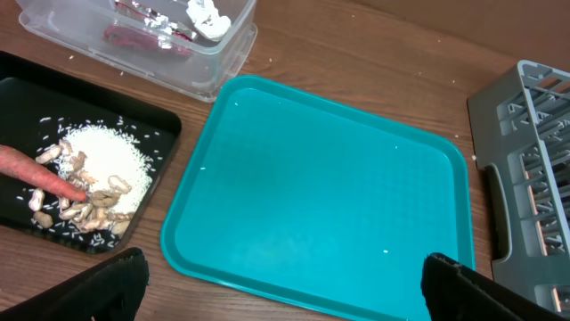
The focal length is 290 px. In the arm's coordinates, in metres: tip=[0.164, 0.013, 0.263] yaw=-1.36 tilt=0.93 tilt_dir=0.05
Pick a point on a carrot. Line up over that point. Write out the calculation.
Carrot: at (20, 168)
Going straight down, the gripper lands at: (232, 291)
Error right in the image ≈ -0.244 m
Error up in the image ≈ 0.118 m
Image right, in the arm's axes = (cos(yaw), sin(yaw)) = (cos(-1.36), sin(-1.36)) = (0.209, -0.978)
Image up, in the arm's axes = (-sin(yaw), cos(yaw)) = (0.978, 0.209)
Move = error right × image right + error up × image up = -0.244 × (0.209, -0.978) + 0.118 × (0.978, 0.209) = (0.064, 0.263) m
New position = tip + move = (0.164, 0.013) + (0.064, 0.263) = (0.228, 0.276) m
Distance to move = √(0.064² + 0.263²) = 0.271 m
Lined up to begin with (within 0.02 m)? 0.271 ≥ 0.02, so no
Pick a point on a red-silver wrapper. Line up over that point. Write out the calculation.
Red-silver wrapper: at (123, 36)
Going straight down, the gripper lands at: (232, 291)
Error right in the image ≈ -0.170 m
Error up in the image ≈ 0.292 m
Image right, in the arm's axes = (cos(yaw), sin(yaw)) = (cos(-1.36), sin(-1.36)) = (0.209, -0.978)
Image up, in the arm's axes = (-sin(yaw), cos(yaw)) = (0.978, 0.209)
Move = error right × image right + error up × image up = -0.170 × (0.209, -0.978) + 0.292 × (0.978, 0.209) = (0.250, 0.227) m
New position = tip + move = (0.164, 0.013) + (0.250, 0.227) = (0.414, 0.240) m
Distance to move = √(0.250² + 0.227²) = 0.338 m
Lined up to begin with (within 0.02 m)? 0.338 ≥ 0.02, so no
